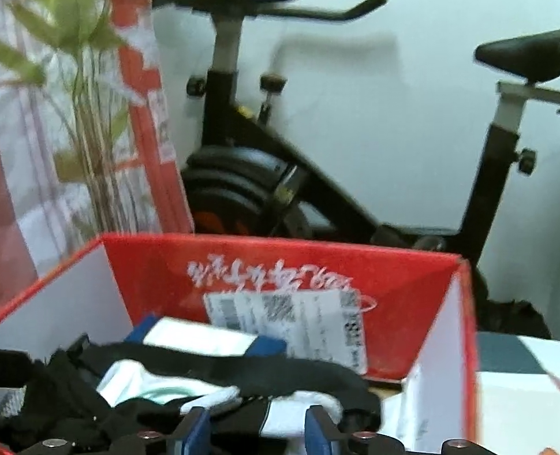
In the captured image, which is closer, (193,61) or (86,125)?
(86,125)

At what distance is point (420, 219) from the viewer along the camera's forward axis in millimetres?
1091

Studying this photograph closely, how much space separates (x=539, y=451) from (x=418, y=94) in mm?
901

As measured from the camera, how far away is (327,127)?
1099 mm

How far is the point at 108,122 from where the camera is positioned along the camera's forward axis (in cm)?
66.8

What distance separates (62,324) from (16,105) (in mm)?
365

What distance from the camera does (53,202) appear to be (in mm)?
574

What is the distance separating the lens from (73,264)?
32.6cm

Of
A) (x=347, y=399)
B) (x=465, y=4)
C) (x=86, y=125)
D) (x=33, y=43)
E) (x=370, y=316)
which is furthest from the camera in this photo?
(x=465, y=4)

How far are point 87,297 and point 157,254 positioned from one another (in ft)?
0.232

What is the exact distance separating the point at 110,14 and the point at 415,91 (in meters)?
0.702

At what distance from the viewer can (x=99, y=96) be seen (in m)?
0.641

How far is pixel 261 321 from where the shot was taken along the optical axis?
332 millimetres

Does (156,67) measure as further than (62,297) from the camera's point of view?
Yes

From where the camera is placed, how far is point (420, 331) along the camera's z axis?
0.291 meters

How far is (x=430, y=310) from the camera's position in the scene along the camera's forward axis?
0.933ft

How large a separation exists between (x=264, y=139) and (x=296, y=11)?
1.166 feet

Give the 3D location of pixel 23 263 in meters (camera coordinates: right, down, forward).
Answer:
(-0.356, 0.036, 0.526)

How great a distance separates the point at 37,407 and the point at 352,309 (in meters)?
0.220

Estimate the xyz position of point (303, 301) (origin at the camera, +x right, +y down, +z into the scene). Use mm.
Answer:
(17, 54, 314)

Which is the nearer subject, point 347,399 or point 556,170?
point 347,399

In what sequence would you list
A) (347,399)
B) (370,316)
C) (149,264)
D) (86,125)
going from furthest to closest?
(86,125), (149,264), (370,316), (347,399)

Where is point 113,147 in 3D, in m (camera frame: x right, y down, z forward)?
(-0.275, -0.143, 0.682)
